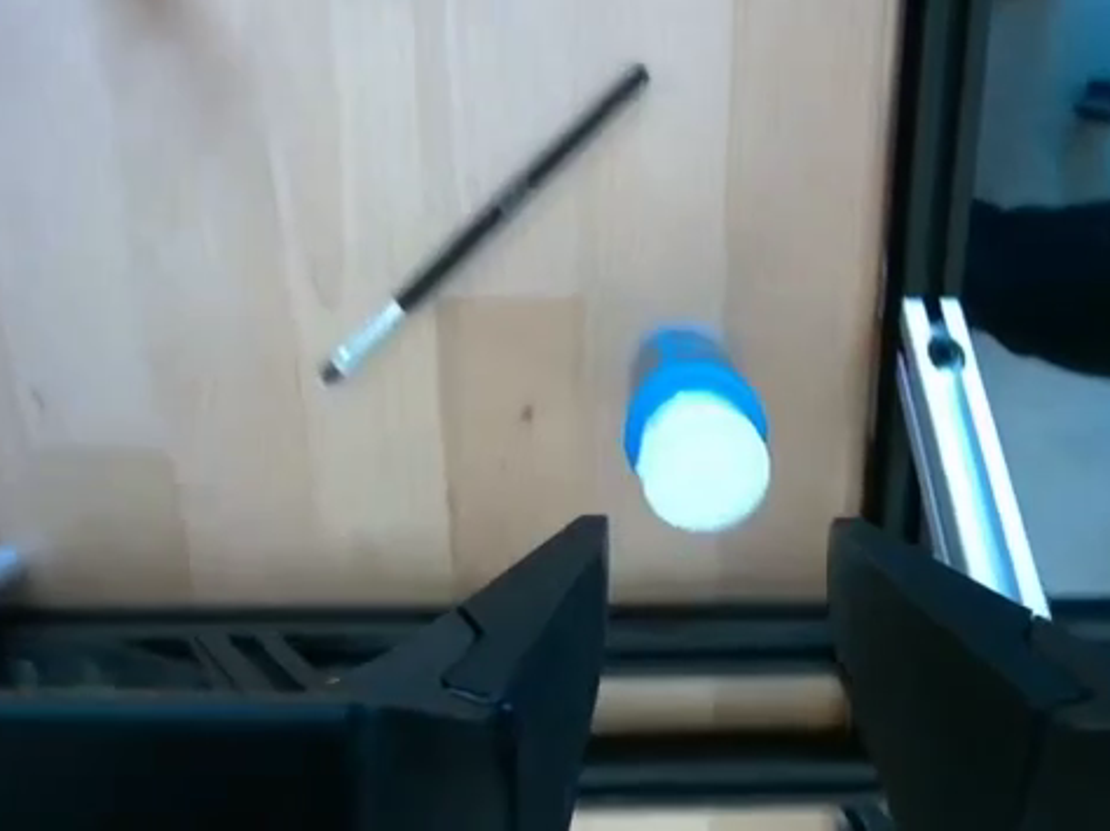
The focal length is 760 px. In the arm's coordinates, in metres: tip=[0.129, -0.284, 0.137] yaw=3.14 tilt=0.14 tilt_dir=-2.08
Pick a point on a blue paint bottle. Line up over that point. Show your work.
Blue paint bottle: pixel (696, 434)
Where the gripper would land: (681, 461)
Gap right in the picture ~ 0.003 m
Gap up in the picture ~ 0.006 m
Picture right, in the arm's axes = (cos(yaw), sin(yaw)) = (cos(3.14), sin(3.14)) = (-1.000, 0.002)
Picture up, in the arm's axes = (-sin(yaw), cos(yaw)) = (-0.002, -1.000)
Move = gap right * picture right + gap up * picture up = 0.003 * (-1.000, 0.002) + 0.006 * (-0.002, -1.000) = (-0.003, -0.006) m
Target = tip + move = (0.129, -0.284) + (-0.003, -0.006) = (0.126, -0.290) m
Distance to move = sqrt((-0.003)**2 + (-0.006)**2) = 0.007 m
Lined up before the move (within 0.02 m)? 0.007 < 0.02, so yes
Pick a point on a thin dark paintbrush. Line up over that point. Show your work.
Thin dark paintbrush: pixel (485, 223)
Where the gripper would land: (681, 461)
Gap right in the picture ~ -0.050 m
Gap up in the picture ~ 0.050 m
Picture right, in the arm's axes = (cos(yaw), sin(yaw)) = (cos(3.14), sin(3.14)) = (-1.000, 0.002)
Picture up, in the arm's axes = (-sin(yaw), cos(yaw)) = (-0.002, -1.000)
Move = gap right * picture right + gap up * picture up = -0.050 * (-1.000, 0.002) + 0.050 * (-0.002, -1.000) = (0.050, -0.050) m
Target = tip + move = (0.129, -0.284) + (0.050, -0.050) = (0.179, -0.334) m
Distance to move = sqrt(0.050**2 + (-0.050)**2) = 0.071 m
Lined up before the move (within 0.02 m)? 0.071 >= 0.02, so no
